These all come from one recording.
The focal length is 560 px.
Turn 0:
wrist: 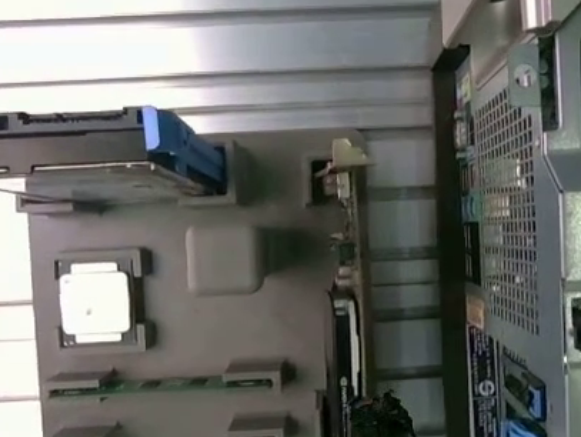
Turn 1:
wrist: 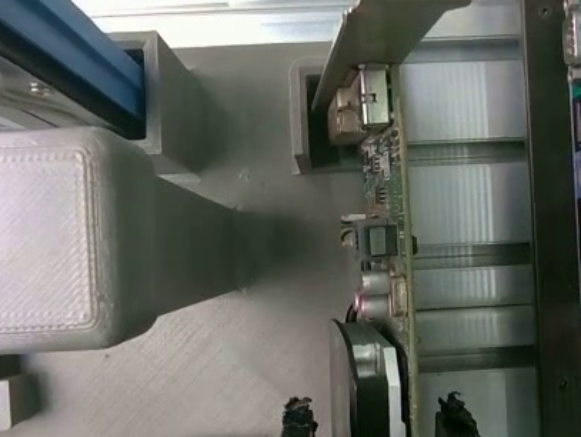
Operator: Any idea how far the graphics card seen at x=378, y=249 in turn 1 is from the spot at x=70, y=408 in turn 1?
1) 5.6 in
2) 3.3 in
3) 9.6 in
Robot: 1)
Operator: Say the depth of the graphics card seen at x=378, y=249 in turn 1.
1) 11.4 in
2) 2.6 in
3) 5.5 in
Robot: 3)
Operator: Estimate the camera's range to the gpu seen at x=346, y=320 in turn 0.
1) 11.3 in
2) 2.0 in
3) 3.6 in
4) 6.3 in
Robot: 1)
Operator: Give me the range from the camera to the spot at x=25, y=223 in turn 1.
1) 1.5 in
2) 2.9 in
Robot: 2)
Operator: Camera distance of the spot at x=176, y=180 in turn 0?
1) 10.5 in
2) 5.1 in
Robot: 1)
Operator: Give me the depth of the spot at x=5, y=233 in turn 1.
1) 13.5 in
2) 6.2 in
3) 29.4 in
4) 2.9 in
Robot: 4)
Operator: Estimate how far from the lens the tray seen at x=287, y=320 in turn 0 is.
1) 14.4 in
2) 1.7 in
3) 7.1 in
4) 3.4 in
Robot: 1)
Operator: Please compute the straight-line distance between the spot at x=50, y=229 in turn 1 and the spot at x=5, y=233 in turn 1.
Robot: 0.2 in
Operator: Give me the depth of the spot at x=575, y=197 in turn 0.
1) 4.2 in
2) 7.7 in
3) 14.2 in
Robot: 2)
